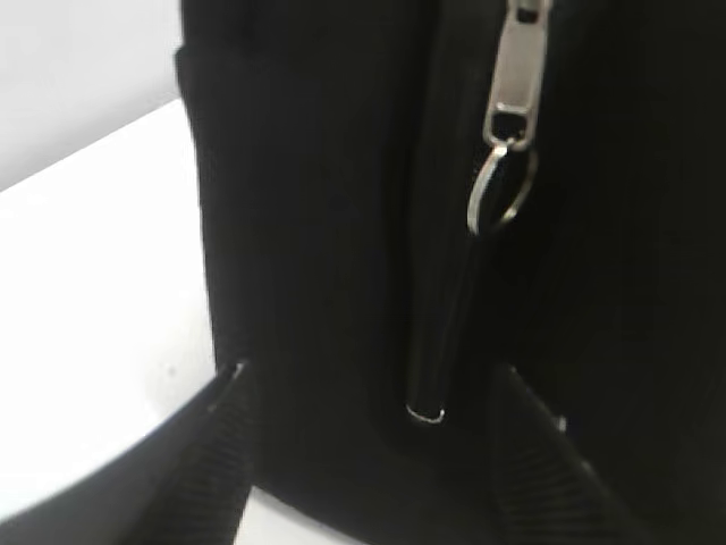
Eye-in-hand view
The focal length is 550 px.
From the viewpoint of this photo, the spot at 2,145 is 13.5 inches away.
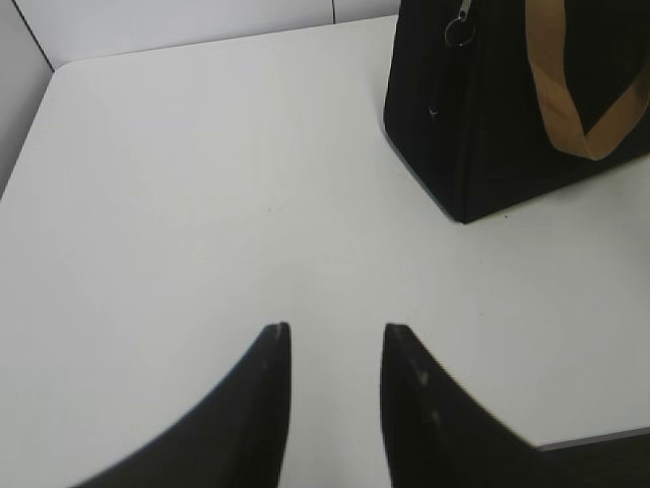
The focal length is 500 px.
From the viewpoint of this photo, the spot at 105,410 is 13.7 inches away.
